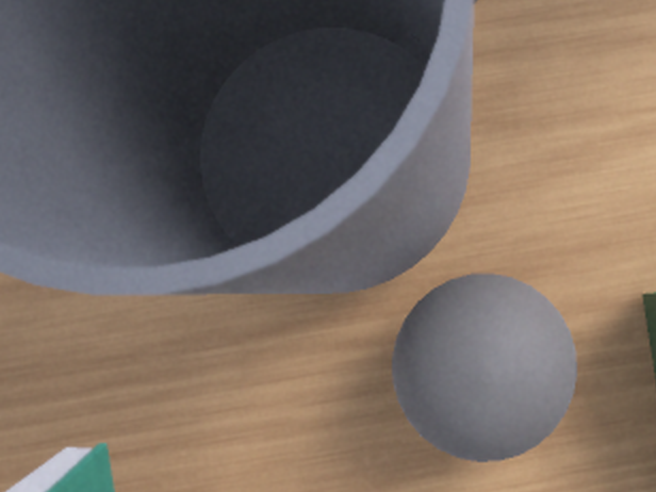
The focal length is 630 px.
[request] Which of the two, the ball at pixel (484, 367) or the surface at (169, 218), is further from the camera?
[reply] Looks like the surface at (169, 218).
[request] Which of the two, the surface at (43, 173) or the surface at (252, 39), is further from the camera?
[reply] Looks like the surface at (252, 39).
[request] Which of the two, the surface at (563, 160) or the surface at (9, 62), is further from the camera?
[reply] Looks like the surface at (563, 160).
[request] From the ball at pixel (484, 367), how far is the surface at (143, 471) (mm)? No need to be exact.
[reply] I get 104 mm.
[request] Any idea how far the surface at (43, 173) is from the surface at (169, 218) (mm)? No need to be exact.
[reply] The distance is about 38 mm.
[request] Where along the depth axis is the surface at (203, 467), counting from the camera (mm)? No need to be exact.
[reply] Close to 178 mm.
